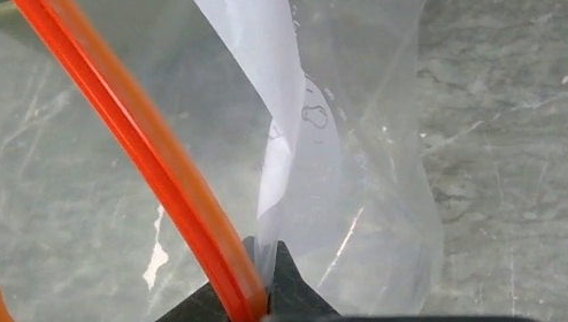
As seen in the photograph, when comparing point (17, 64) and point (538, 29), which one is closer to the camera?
point (538, 29)

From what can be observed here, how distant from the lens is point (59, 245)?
0.43m

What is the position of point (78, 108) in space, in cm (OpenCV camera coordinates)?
(-18.7, -4.7, 45.7)

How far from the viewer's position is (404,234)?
0.38 m

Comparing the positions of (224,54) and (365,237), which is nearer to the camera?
(365,237)

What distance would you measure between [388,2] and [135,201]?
0.27m

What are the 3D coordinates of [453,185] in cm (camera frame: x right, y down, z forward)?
(13.2, 2.0, 39.0)

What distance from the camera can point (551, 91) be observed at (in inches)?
15.50

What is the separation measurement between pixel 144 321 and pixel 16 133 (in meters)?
0.21

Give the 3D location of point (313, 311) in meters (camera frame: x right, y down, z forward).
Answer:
(0.005, 0.028, 0.090)

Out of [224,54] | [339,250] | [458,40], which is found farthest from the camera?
[224,54]

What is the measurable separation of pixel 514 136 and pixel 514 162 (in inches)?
0.83

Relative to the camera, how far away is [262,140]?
422mm

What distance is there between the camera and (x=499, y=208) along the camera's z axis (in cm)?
38.1

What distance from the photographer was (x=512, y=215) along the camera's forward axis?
1.240 feet

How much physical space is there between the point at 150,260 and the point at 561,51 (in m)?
0.38

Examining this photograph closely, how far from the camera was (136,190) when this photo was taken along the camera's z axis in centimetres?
43.0

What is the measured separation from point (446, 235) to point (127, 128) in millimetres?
343

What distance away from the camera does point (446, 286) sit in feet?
1.23

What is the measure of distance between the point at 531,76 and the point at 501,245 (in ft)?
0.45

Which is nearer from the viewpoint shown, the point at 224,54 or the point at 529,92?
the point at 529,92

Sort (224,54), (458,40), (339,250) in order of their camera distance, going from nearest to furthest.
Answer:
(339,250) → (458,40) → (224,54)

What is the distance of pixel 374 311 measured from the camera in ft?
1.20
